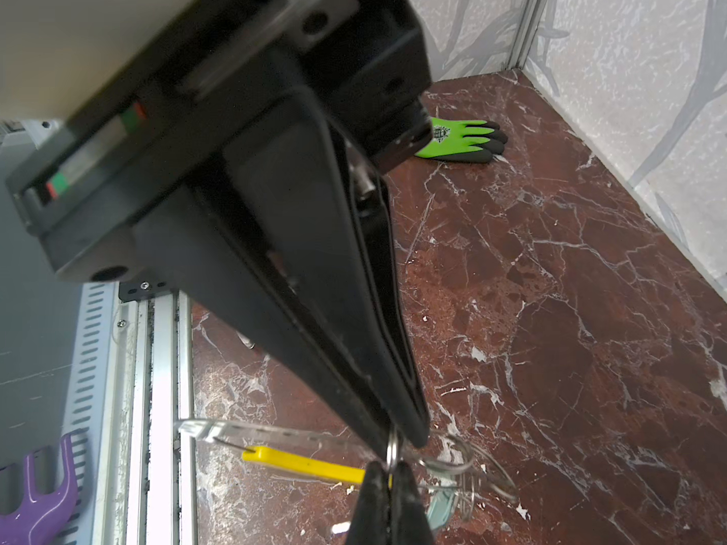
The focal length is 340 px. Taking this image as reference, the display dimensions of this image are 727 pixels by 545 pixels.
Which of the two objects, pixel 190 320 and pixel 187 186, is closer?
pixel 187 186

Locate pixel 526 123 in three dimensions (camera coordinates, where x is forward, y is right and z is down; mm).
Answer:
(656, 318, -272)

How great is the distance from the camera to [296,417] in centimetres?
38.7

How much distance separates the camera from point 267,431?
0.380 m

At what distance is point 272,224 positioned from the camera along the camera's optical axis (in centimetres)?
7.3

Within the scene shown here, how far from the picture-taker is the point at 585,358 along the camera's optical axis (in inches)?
16.24

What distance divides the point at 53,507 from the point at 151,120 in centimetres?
42.3

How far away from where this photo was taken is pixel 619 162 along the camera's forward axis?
1.966 feet

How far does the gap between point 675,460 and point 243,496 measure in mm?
464

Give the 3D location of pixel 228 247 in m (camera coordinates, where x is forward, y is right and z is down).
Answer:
(0.074, -0.028, -0.005)

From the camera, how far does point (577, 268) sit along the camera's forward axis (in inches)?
18.97

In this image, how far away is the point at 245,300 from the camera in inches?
3.03

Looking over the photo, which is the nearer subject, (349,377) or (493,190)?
(349,377)

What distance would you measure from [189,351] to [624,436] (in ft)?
1.693

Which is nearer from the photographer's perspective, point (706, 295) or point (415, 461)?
point (415, 461)

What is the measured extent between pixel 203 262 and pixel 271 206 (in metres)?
0.019

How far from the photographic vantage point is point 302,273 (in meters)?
0.075

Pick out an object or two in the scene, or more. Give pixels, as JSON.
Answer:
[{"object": "yellow segment", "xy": [304, 465]}, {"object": "keyring", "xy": [252, 433]}]
